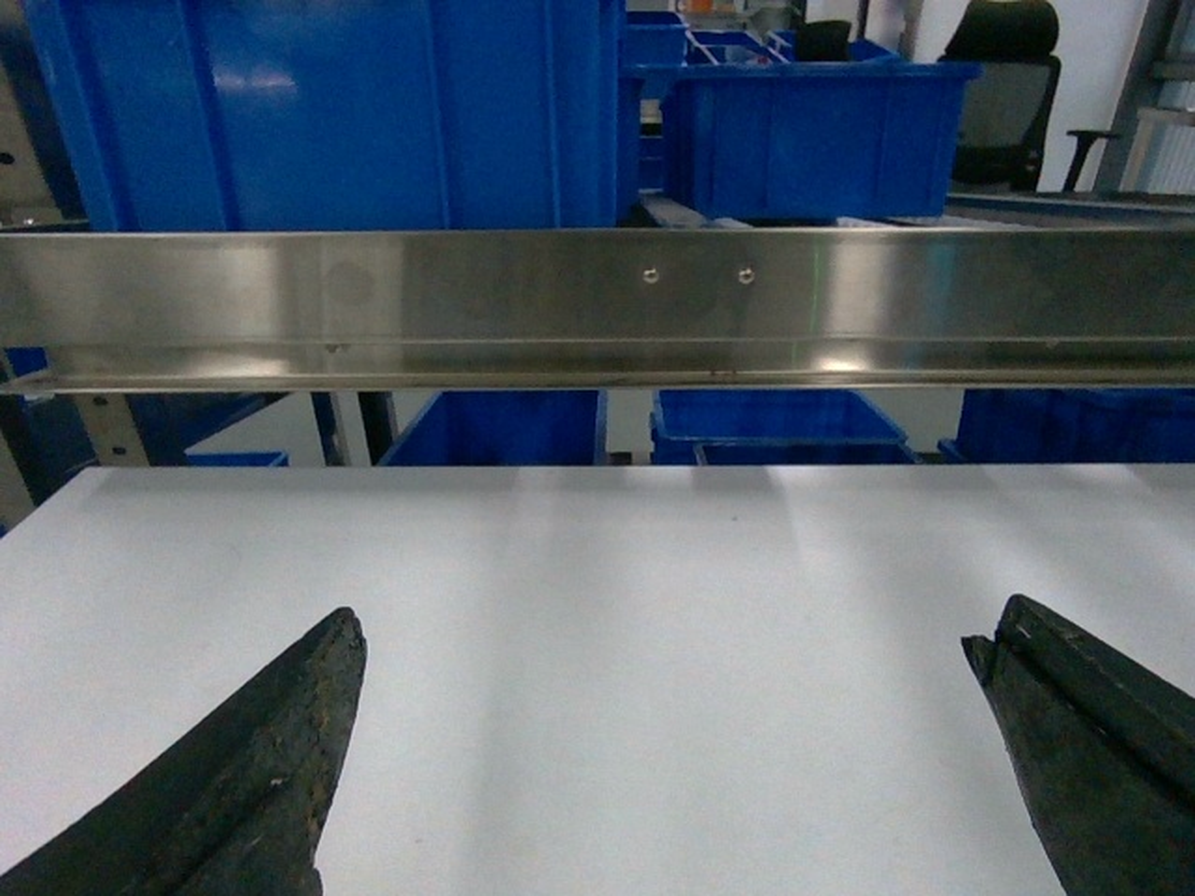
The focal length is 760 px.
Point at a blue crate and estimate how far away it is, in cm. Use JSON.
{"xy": [213, 112], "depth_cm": 42.3}
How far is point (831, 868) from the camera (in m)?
0.30
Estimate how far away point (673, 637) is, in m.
0.41
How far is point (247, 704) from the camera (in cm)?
7.8
